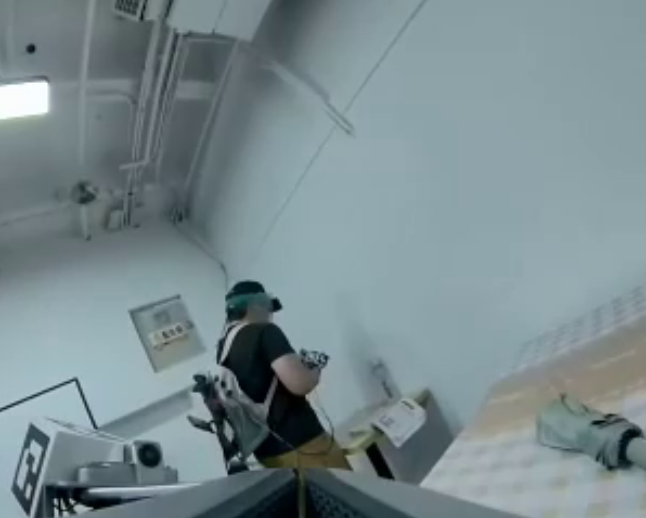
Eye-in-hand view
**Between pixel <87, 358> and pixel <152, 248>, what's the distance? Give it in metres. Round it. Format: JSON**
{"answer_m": 1.10}

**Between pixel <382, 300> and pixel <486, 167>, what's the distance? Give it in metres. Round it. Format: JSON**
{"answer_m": 0.83}

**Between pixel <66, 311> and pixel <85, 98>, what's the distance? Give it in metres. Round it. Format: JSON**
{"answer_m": 1.49}

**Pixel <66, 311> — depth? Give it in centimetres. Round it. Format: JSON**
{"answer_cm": 200}

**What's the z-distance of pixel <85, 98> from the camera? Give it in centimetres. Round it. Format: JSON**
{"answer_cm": 150}

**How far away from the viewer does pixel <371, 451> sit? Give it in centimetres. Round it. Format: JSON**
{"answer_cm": 157}

